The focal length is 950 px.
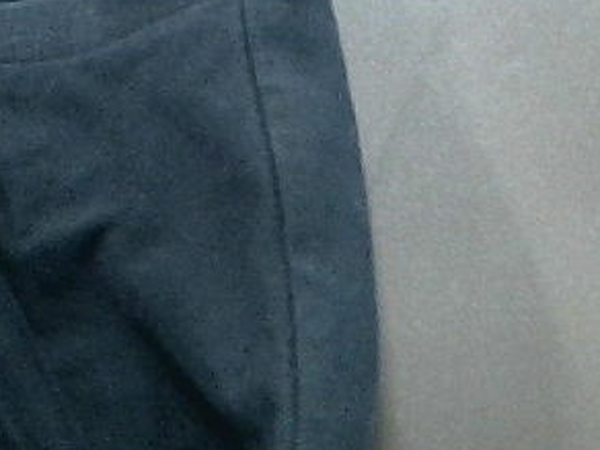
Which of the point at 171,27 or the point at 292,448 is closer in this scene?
the point at 292,448

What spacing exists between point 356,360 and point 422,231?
0.03 metres

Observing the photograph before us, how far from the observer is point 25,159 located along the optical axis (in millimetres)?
189

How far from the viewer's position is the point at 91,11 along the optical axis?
0.629 feet

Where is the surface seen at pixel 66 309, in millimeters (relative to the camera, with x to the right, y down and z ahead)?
(-46, 17, 184)

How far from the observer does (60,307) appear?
0.604 ft

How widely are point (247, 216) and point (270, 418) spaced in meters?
0.04

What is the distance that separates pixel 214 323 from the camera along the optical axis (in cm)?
17.6

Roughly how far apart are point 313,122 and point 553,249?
5.0 centimetres

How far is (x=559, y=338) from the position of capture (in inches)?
7.04

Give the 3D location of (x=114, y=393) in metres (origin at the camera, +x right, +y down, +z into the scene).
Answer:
(-0.036, 0.032, 0.181)

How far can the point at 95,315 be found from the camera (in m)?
0.18

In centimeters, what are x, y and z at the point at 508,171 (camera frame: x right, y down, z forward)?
(3.9, -1.0, 18.5)

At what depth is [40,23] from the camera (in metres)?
0.20

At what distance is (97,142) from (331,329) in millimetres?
60

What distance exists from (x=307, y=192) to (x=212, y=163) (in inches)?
0.77

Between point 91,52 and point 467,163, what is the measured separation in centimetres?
7.8

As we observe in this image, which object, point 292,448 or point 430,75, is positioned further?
point 430,75

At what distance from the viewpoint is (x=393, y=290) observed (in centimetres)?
18.3

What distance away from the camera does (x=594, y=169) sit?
0.18 m

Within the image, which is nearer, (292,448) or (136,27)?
(292,448)
